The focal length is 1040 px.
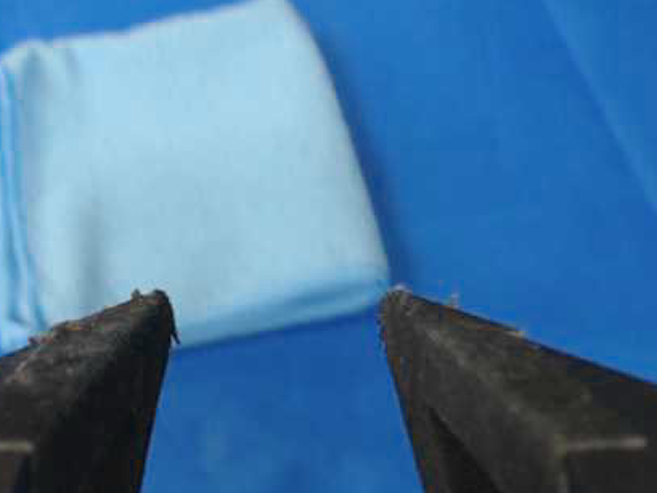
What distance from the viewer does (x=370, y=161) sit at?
16.96 inches

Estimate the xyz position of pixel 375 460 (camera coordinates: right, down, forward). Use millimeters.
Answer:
(16, 76, 369)

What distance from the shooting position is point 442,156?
432 mm

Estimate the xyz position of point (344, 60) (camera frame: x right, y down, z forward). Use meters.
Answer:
(0.007, -0.081, 0.457)

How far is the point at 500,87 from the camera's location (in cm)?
45.1

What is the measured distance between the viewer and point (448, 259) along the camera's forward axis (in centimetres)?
40.8

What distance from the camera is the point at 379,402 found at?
380mm

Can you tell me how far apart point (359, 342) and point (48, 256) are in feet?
0.40

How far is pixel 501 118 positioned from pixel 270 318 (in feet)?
0.44

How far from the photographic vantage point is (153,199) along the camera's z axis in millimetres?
407

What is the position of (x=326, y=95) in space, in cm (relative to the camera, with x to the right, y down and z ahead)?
(-0.1, -6.2, 43.0)

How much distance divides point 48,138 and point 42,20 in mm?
79

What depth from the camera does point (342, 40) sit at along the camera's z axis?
463mm

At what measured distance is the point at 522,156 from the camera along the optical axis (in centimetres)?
43.2

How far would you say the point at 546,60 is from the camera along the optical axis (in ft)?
1.50

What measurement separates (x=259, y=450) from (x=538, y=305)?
0.12m

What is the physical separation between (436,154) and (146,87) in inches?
4.84

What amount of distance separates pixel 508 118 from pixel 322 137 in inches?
3.21
